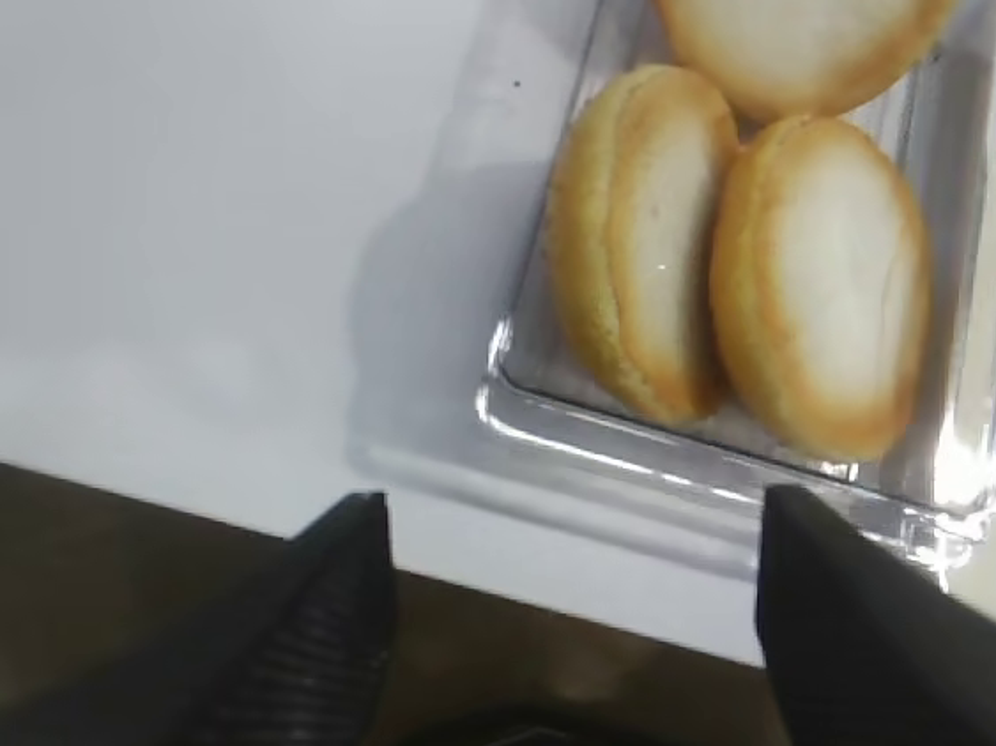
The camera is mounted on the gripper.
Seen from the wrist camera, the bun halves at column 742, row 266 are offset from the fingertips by 4.2cm to the right.
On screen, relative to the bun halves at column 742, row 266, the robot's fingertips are lower.
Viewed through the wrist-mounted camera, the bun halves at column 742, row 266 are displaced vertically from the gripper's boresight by 2.0cm up.
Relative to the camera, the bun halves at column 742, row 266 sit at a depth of 21.0cm.
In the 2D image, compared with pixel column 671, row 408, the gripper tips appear lower.
